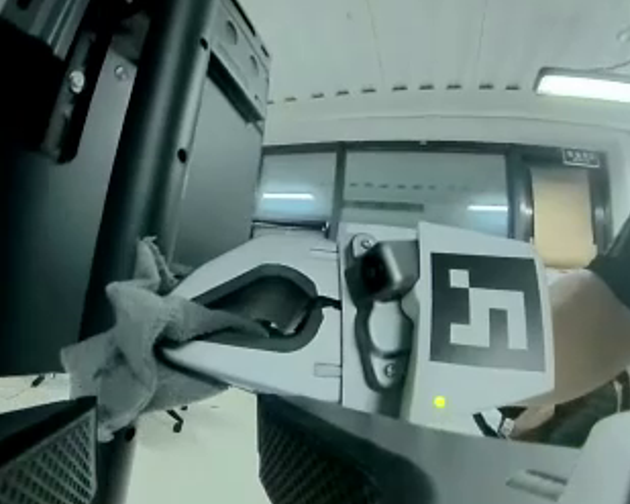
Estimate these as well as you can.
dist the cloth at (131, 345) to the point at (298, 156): 363 centimetres
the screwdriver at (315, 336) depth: Can't see any screwdriver
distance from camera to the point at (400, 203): 329 centimetres
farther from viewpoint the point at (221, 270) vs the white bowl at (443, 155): No white bowl in view
